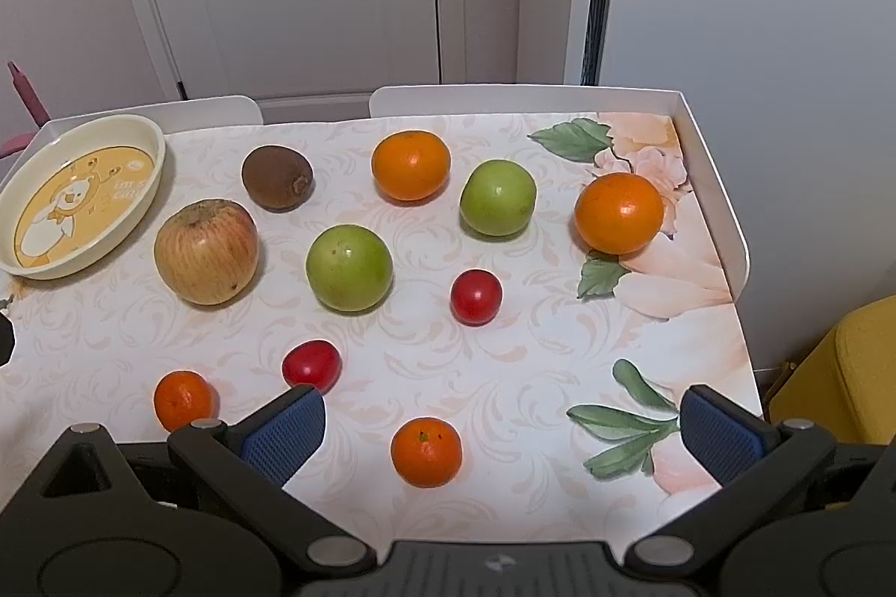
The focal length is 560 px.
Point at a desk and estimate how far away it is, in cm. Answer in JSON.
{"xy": [527, 353], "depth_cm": 33.6}
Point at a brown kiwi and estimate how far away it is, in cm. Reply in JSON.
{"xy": [276, 179], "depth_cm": 39.5}
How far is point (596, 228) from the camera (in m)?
0.365
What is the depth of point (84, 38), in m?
0.977
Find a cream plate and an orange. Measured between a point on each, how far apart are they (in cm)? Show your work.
Cream plate: at (139, 206), depth ≈ 37.5 cm
Orange: at (410, 166), depth ≈ 39.3 cm
Difference across the image ≈ 22.2 cm
Depth difference = 39.3 - 37.5 = 1.8 cm
Straight-line distance = √(difference across the image² + depth difference²) = √(22.2² + 1.8²) = 22.3 cm
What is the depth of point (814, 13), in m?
0.466
